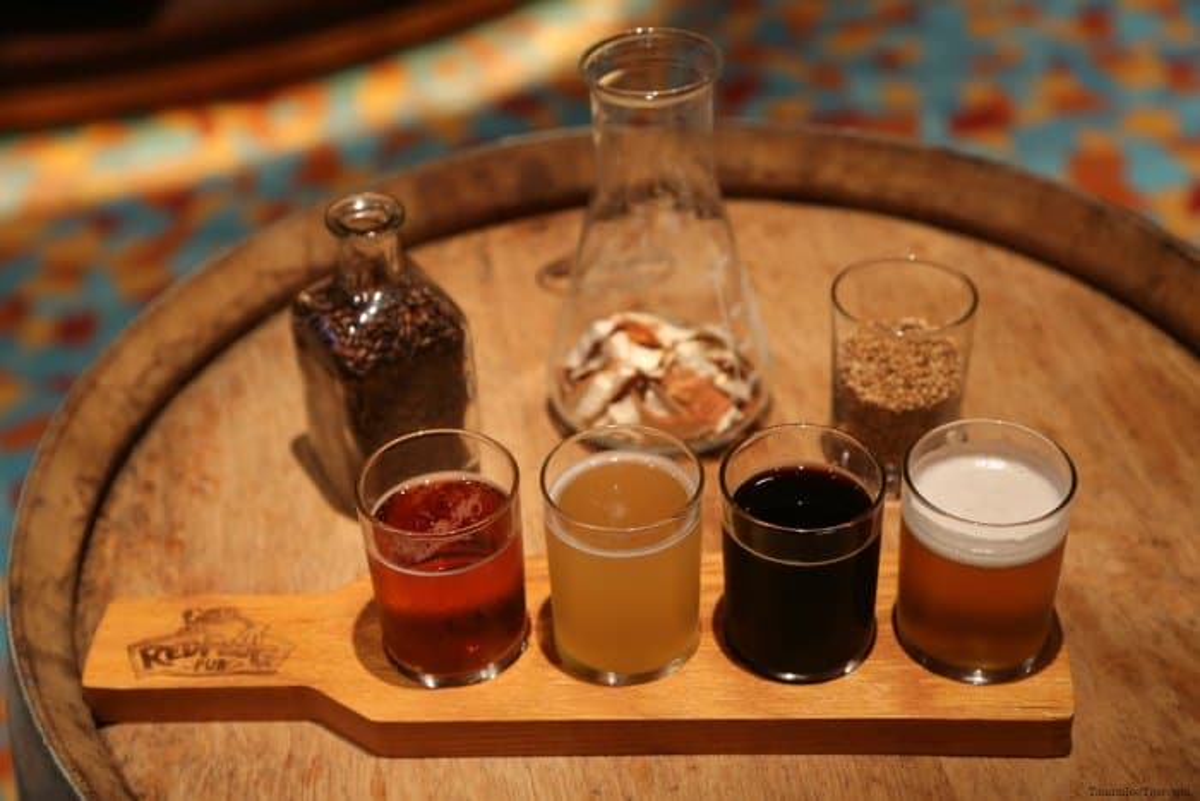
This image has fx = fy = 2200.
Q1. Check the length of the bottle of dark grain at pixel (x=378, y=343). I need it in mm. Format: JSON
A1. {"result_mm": 133}

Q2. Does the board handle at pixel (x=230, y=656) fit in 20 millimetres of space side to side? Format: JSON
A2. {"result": false}

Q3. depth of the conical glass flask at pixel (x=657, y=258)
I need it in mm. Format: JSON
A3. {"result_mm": 1013}

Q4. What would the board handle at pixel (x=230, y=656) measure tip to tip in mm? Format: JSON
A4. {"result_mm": 116}

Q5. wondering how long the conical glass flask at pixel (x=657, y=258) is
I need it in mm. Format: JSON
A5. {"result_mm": 177}

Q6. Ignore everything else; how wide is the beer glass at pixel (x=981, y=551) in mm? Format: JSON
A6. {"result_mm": 59}

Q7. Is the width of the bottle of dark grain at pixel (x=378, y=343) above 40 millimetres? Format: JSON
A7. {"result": true}

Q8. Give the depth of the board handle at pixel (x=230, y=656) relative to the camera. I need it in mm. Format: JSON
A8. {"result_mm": 857}

